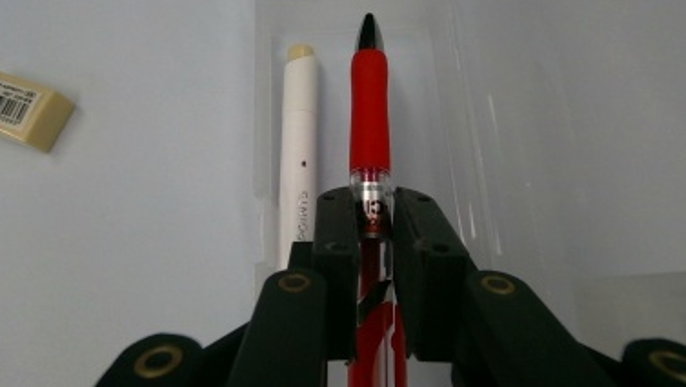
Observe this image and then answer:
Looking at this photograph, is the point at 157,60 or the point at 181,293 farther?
the point at 157,60

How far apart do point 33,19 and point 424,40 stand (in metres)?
0.168

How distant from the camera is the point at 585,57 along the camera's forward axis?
0.529ft

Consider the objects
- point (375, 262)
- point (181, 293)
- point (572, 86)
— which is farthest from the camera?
point (572, 86)

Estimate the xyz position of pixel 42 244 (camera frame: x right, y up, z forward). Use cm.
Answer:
(-10.9, -1.9, 14.0)

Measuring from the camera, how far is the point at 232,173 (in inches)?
5.80

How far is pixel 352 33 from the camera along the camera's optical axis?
164mm

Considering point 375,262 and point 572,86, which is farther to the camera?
point 572,86

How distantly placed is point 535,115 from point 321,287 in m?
0.127

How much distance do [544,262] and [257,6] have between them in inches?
5.99

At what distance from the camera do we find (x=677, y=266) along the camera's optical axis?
0.139m

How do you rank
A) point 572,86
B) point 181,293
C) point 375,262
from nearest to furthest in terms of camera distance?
1. point 375,262
2. point 181,293
3. point 572,86

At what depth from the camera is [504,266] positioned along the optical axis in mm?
139

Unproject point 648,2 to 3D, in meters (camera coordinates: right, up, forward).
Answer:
(0.129, 0.080, 0.168)

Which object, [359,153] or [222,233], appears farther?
[222,233]

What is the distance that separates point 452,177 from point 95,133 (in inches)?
5.45

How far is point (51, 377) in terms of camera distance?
128mm

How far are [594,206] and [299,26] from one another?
13.4cm

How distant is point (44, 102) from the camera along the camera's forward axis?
5.55 inches

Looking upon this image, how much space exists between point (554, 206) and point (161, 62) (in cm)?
16.3

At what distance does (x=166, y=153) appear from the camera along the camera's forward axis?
0.490 ft

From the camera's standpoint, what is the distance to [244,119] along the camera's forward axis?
15.3 centimetres

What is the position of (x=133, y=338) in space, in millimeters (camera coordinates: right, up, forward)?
(-71, -49, 132)
